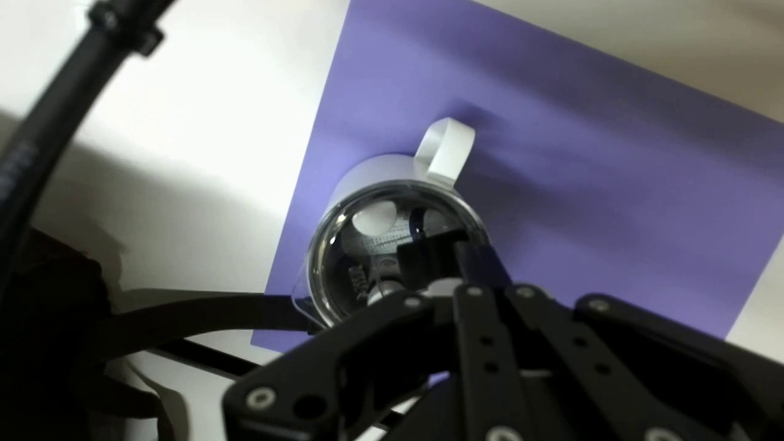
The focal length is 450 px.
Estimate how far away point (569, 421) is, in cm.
8.4
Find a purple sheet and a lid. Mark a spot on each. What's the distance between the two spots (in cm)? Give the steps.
Purple sheet: pixel (621, 181), depth ≈ 29.6 cm
Lid: pixel (399, 212), depth ≈ 20.8 cm
Difference across the image ≈ 14.9 cm
Depth difference = 29.6 - 20.8 = 8.8 cm
Straight-line distance = √(difference across the image² + depth difference²) = √(14.9² + 8.8²) = 17.3 cm
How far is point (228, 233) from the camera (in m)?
0.30
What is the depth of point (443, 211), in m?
0.20
